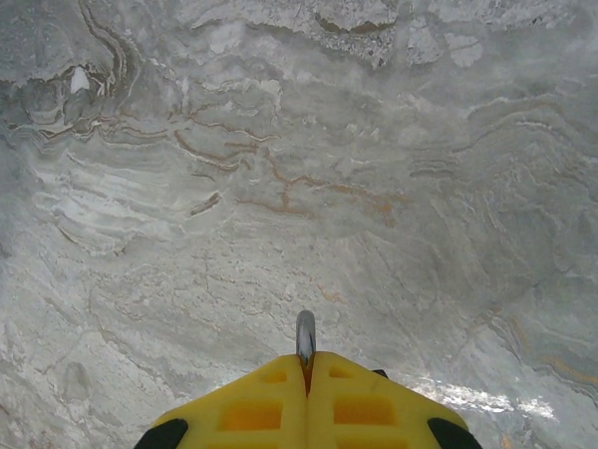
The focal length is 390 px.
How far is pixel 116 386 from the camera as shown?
26.3 cm

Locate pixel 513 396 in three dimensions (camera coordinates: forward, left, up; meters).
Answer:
(0.147, -0.083, -0.066)

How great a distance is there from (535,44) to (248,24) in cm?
13.6

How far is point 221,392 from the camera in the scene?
2.86 inches

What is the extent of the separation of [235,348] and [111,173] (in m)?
0.146

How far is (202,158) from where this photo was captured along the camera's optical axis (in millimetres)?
222

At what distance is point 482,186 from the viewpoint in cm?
15.2

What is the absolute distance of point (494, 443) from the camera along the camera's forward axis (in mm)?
150

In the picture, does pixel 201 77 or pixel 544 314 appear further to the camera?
pixel 201 77

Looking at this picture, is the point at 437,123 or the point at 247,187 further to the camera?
the point at 247,187

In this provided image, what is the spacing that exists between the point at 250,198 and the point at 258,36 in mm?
84

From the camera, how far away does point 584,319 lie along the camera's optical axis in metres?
0.136

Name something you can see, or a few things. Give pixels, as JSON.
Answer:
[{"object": "key", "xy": [304, 335]}]

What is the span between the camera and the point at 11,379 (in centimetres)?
33.2

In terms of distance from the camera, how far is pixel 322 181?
7.31 inches

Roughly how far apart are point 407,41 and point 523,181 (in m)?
0.076

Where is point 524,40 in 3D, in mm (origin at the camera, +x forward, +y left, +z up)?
(144, -85, 69)

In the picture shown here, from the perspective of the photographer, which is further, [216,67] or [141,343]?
[141,343]
